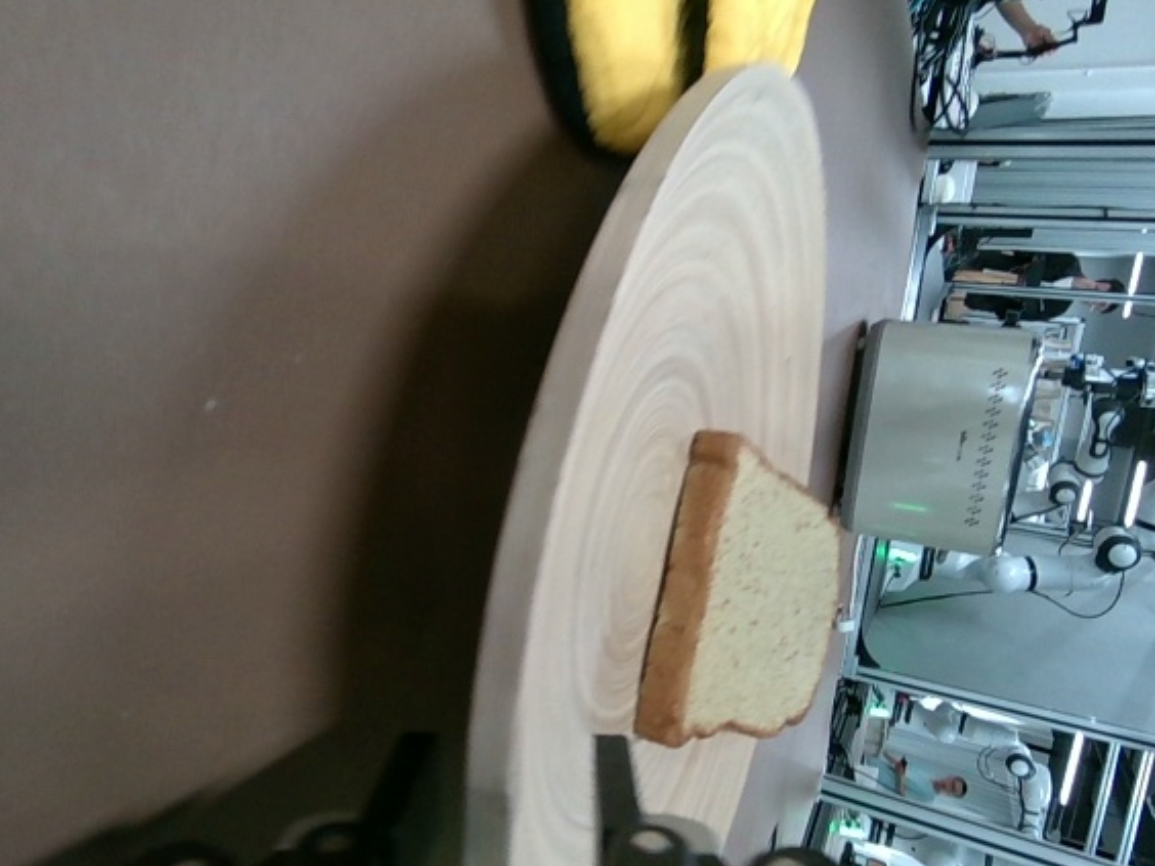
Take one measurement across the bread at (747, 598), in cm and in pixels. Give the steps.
Physical span ≈ 10.7 cm
Endpoints: (718, 733), (776, 471)
Span in the image = √((776 - 718)² + (733 - 471)²) = 268 px
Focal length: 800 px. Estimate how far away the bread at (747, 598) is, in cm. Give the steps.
Distance from the camera = focal length · physical span / span in the image = 800 · 10.7 / 268 = 31.9 cm
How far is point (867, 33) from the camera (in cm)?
60.1
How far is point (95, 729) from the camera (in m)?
0.11
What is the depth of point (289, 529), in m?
0.13
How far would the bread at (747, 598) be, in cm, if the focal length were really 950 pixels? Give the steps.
Distance from the camera = focal length · physical span / span in the image = 950 · 10.7 / 268 = 37.9 cm
